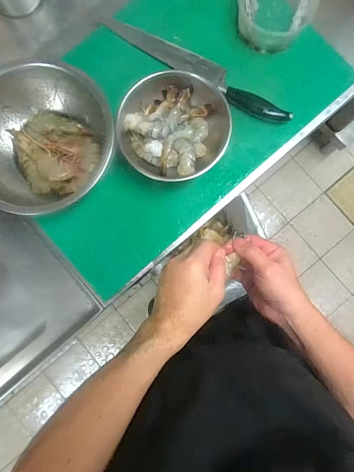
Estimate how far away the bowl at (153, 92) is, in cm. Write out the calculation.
Opposite edges: (115, 125), (232, 125)
Physical span across the line of sight: about 18.7 cm
Apparent span = 232 - 115 = 117 px
Focal length: about 320 px
Distance from the camera = focal length * physical span / apparent span = 320 * 18.7 / 117 = 51.1 cm
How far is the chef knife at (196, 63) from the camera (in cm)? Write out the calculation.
Opposite edges: (115, 19), (287, 122)
Physical span across the line of sight: about 34.2 cm
Apparent span = sqrt((287 - 115)^2 + (122 - 19)^2) = 200 px
Distance from the camera = focal length * physical span / apparent span = 320 * 34.2 / 200 = 54.7 cm
